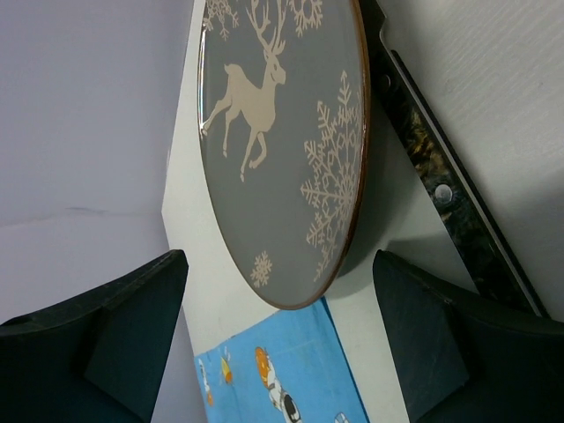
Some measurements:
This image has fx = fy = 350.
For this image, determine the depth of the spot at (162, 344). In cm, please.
The camera is 12.1cm from the spot at (162, 344).

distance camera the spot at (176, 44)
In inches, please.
That's 16.9in.

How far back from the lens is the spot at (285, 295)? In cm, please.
Its depth is about 19.6cm.

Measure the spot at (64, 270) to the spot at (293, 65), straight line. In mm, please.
roughly 697mm

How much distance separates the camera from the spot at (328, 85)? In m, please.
Looks like 0.151m.

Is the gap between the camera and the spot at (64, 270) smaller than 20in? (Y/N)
N

